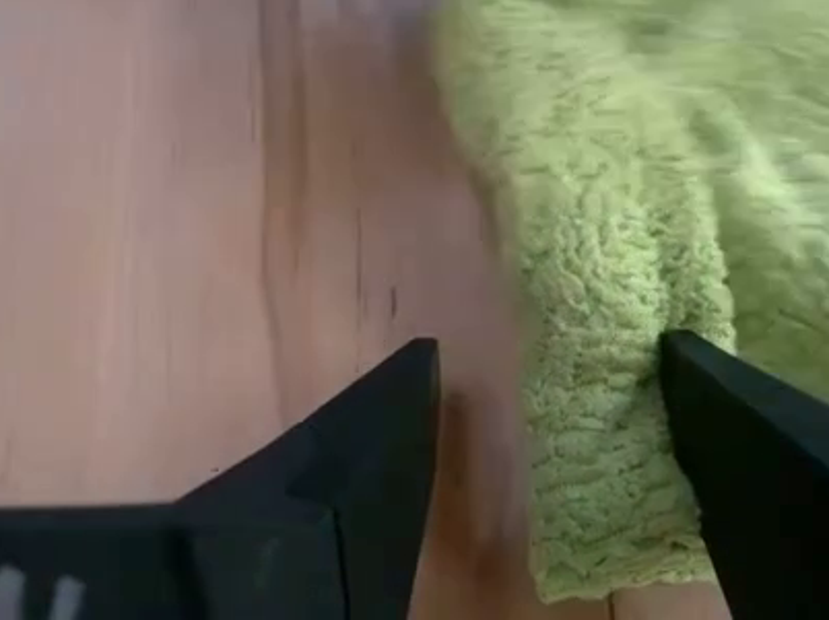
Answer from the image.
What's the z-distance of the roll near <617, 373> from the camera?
10.1 cm
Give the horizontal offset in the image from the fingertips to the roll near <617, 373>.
0.8 cm right
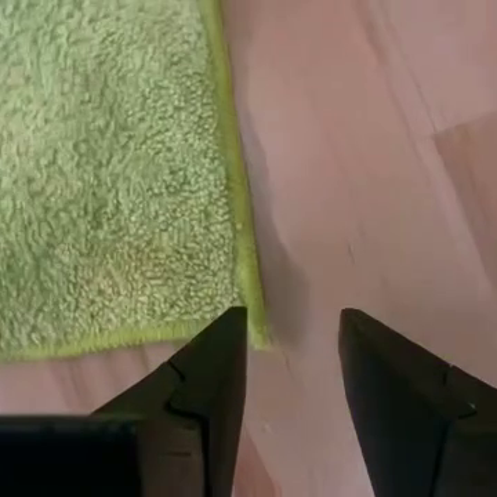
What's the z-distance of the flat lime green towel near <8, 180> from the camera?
13.9 cm
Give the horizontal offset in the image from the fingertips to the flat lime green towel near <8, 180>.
8.9 cm left
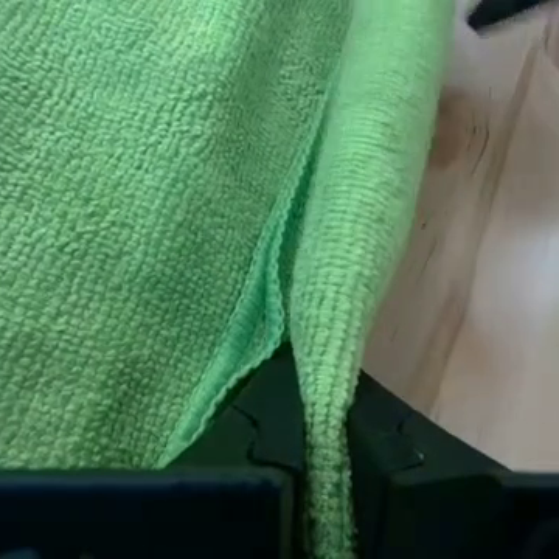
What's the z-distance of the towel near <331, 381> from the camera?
8.3 cm
